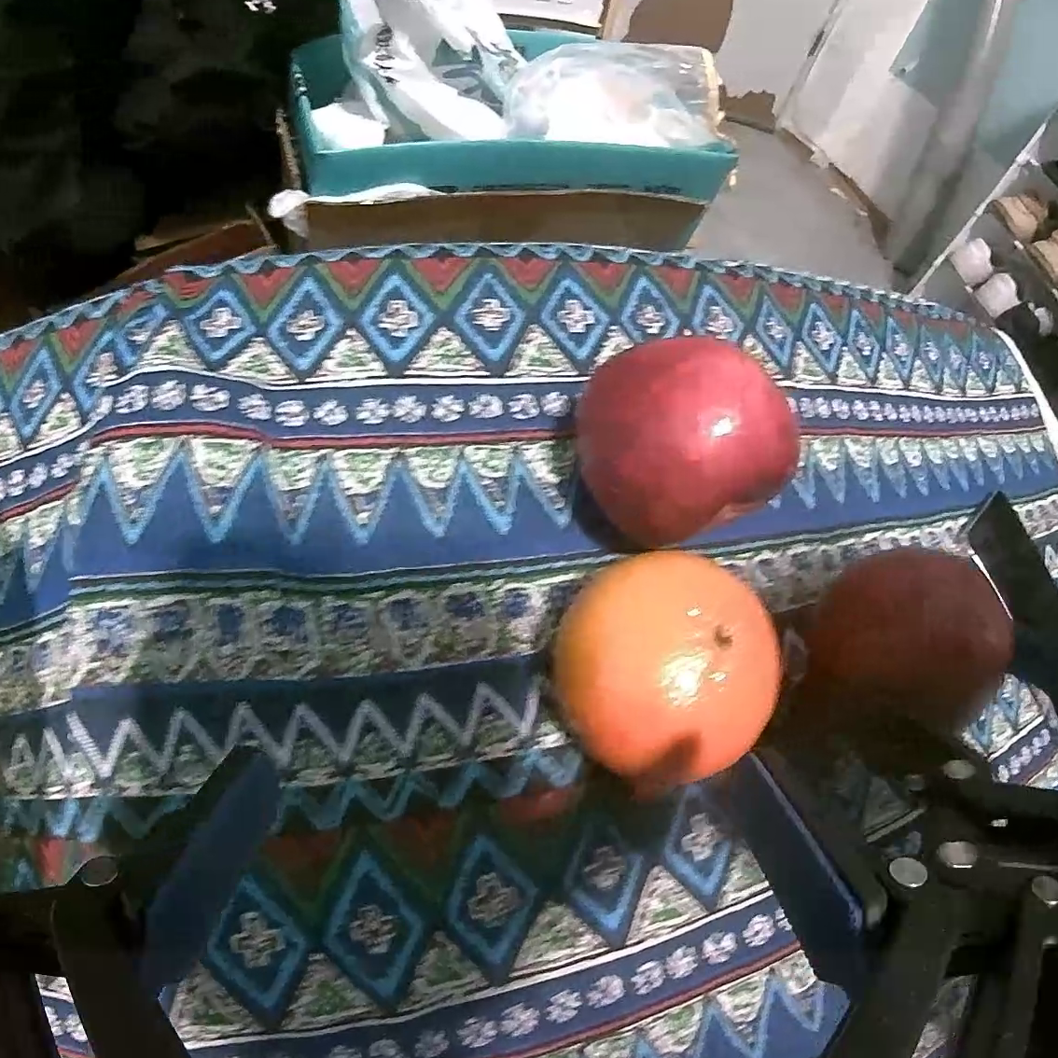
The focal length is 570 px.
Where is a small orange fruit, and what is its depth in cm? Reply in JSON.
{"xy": [663, 650], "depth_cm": 13.5}
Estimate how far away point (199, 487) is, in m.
0.155
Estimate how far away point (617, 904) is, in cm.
15.7
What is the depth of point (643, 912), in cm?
15.7
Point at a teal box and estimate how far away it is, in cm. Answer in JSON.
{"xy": [456, 166], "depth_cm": 31.1}
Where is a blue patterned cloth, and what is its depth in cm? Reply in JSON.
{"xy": [270, 503], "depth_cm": 16.6}
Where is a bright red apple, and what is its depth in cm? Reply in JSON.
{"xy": [689, 436], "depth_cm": 14.7}
